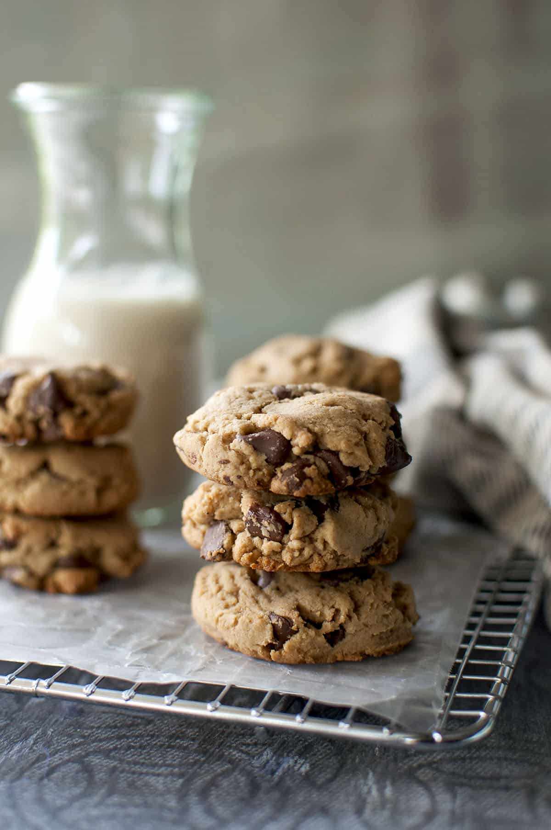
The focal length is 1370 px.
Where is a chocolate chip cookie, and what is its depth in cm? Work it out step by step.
Pixel: (294, 438)
Edge pixels: (174, 438), (402, 440)
Apparent size = sqrt((402 - 174)^2 + (440 - 438)^2) = 228 px
Actual size: about 7.0 cm
Depth = focal length * actual size / apparent size = 1370 * 7.0 / 228 = 42.1 cm
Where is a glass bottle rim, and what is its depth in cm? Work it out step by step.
Pixel: (108, 98)
Edge pixels: (10, 94), (210, 101)
Apparent size = sqrt((210 - 10)^2 + (101 - 94)^2) = 200 px
Actual size: about 8.4 cm
Depth = focal length * actual size / apparent size = 1370 * 8.4 / 200 = 57.5 cm
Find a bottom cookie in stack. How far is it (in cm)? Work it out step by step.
Pixel: (305, 612)
Edge pixels: (192, 606), (416, 619)
Apparent size = sqrt((416 - 192)^2 + (619 - 606)^2) = 224 px
Actual size: about 7.2 cm
Depth = focal length * actual size / apparent size = 1370 * 7.2 / 224 = 44.0 cm
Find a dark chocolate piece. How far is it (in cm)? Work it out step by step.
Pixel: (269, 445)
Edge pixels: (240, 435), (288, 454)
Apparent size = sqrt((288 - 240)^2 + (454 - 435)^2) = 52 px
Actual size: about 1.6 cm
Depth = focal length * actual size / apparent size = 1370 * 1.6 / 52 = 42.2 cm
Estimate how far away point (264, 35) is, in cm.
81.8
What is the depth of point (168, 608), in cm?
49.3
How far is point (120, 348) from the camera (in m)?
0.59
